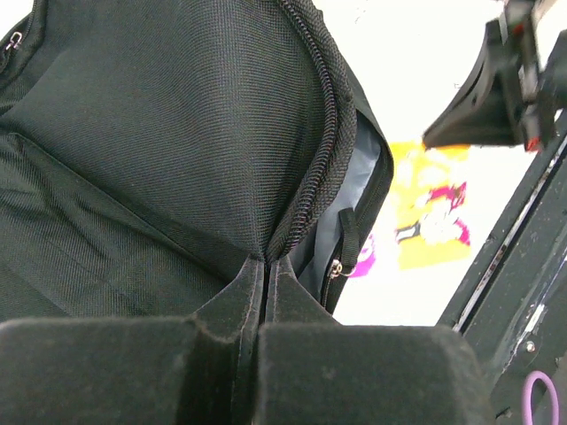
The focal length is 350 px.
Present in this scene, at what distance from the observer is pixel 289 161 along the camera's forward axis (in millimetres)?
142

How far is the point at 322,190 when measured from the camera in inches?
5.28

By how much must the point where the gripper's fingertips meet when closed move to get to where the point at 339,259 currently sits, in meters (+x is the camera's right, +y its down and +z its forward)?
(0.044, 0.011, 0.093)

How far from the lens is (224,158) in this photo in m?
0.141

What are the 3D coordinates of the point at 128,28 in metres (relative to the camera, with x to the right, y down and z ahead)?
(-0.080, -0.096, 0.175)

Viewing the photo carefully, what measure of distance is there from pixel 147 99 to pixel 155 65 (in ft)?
0.055

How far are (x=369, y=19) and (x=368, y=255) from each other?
24.0cm

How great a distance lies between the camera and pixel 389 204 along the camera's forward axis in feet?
1.151

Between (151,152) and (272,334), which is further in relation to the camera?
(151,152)

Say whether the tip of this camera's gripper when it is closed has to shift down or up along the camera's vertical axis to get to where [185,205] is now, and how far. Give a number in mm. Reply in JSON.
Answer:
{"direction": "up", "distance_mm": 24}

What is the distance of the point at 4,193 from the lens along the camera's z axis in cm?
21.0

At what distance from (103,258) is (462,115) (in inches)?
11.50

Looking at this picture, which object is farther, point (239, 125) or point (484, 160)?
point (484, 160)

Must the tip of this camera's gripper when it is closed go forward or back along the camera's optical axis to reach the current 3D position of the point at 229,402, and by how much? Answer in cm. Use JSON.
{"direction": "back", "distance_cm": 8.8}

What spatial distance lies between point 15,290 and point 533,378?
0.488 meters

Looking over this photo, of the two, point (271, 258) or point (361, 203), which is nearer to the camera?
point (271, 258)

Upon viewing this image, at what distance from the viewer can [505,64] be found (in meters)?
0.225

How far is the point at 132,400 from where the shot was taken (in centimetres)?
3.0

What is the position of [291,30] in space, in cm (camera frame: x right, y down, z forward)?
(0.2, -7.6, 14.1)

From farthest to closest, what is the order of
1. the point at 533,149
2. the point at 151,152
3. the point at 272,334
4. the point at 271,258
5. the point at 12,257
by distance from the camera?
1. the point at 533,149
2. the point at 12,257
3. the point at 151,152
4. the point at 271,258
5. the point at 272,334

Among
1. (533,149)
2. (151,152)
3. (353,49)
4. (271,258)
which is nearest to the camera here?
(271,258)

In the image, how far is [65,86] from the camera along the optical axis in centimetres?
19.1

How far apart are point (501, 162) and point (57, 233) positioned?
42.2 cm

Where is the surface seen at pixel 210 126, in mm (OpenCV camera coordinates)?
(-31, -38, 145)

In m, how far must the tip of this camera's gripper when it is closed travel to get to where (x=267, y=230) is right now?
0.019

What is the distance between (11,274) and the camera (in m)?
0.215

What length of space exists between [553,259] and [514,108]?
0.238 m
